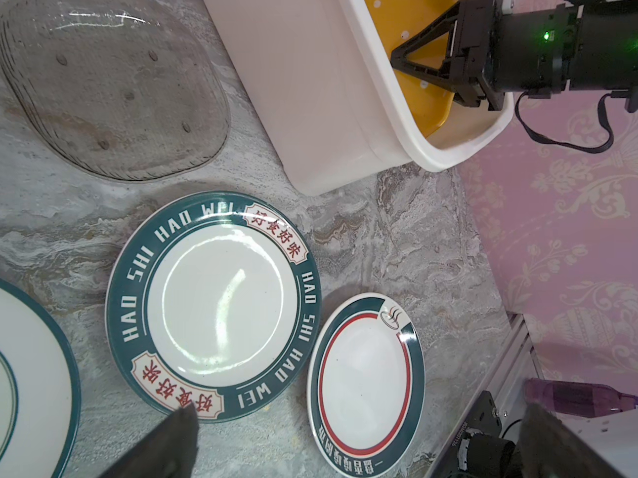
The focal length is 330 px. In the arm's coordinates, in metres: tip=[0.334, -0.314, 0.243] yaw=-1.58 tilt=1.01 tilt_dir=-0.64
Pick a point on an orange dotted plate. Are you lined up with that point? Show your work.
Orange dotted plate: pixel (401, 4)
Going straight down, the gripper lands at: (161, 369)
Offset right in the image ≈ 0.137 m
Offset up in the image ≈ 0.318 m
Image right, in the arm's axes = (cos(yaw), sin(yaw)) = (cos(-1.58), sin(-1.58)) = (-0.009, -1.000)
Image up, in the arm's axes = (-sin(yaw), cos(yaw)) = (1.000, -0.009)
Move = offset right × image right + offset up × image up = 0.137 × (-0.009, -1.000) + 0.318 × (1.000, -0.009) = (0.317, -0.140) m
Goal = tip + move = (0.334, -0.314) + (0.317, -0.140) = (0.651, -0.454) m
Length of the move = √(0.317² + (-0.140)²) = 0.347 m
Lined up (within 0.02 m)? 0.347 ≥ 0.02, so no
